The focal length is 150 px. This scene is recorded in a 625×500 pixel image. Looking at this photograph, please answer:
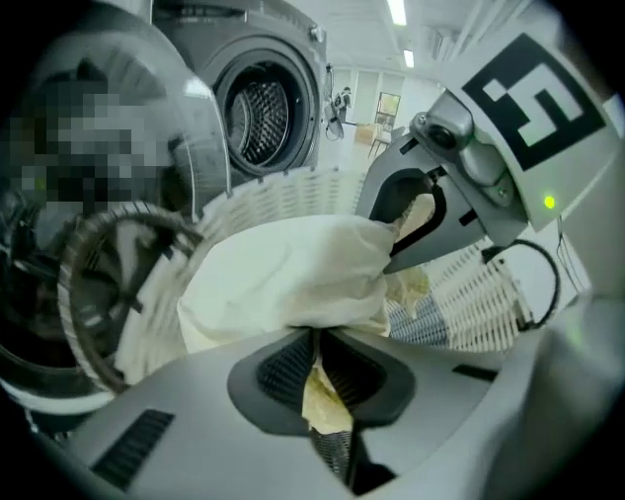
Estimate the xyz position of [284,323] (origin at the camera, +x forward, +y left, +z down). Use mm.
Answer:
(101, 20, 53)

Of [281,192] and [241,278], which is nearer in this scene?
[241,278]

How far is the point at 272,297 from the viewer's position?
0.347 ft

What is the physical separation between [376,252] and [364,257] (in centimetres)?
1.2

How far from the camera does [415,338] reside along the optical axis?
9.42 inches

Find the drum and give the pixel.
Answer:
(259, 116)

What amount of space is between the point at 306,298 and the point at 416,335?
287mm

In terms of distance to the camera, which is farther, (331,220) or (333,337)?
(331,220)

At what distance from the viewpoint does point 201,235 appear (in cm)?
11.4

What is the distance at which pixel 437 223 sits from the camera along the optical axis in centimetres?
8.2

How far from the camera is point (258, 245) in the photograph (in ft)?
0.365

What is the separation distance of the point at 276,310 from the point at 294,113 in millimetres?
649

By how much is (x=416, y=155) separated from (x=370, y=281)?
0.328 ft

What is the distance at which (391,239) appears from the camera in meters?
0.120

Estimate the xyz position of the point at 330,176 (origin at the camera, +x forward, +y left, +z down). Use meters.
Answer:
(0.220, -0.028, -0.116)

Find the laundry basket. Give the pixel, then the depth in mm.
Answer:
(292,190), 205 mm

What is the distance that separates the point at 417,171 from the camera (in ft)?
0.273

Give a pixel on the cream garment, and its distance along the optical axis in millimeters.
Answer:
(284, 274), 108 millimeters

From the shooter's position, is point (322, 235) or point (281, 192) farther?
point (281, 192)

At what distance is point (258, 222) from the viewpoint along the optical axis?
19.2 centimetres
